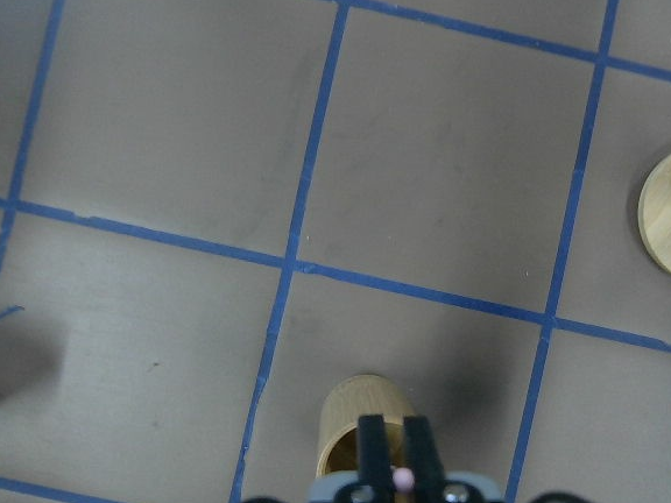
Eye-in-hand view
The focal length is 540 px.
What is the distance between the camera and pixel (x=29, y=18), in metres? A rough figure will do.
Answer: about 0.48 metres
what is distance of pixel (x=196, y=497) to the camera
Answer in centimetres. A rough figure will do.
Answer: about 48 centimetres
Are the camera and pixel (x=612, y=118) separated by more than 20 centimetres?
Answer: yes
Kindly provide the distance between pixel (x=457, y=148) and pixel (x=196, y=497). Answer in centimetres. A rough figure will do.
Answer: about 39 centimetres
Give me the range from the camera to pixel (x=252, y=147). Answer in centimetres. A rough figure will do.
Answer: about 48 centimetres
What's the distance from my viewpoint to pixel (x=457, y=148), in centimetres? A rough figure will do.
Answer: about 48 centimetres
